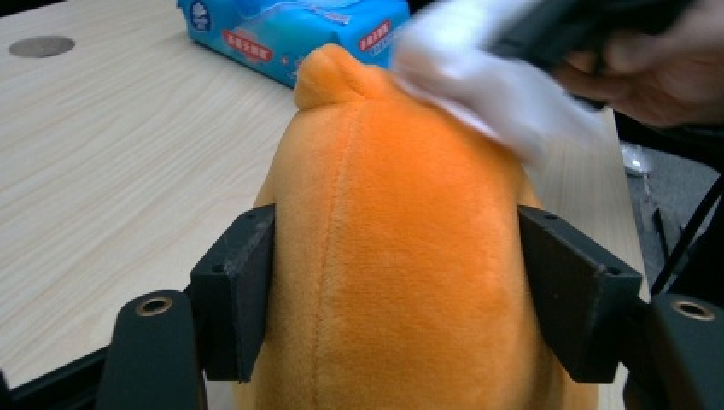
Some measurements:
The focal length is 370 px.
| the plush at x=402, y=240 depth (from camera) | 0.078m |
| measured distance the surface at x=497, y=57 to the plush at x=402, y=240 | 0.058m |
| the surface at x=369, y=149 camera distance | 0.085m |
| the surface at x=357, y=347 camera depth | 0.072m |
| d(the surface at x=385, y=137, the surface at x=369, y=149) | 0.005m |
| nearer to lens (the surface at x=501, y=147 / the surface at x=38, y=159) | the surface at x=501, y=147 |
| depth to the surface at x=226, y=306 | 0.067m |
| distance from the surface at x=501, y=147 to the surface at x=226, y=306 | 0.074m |
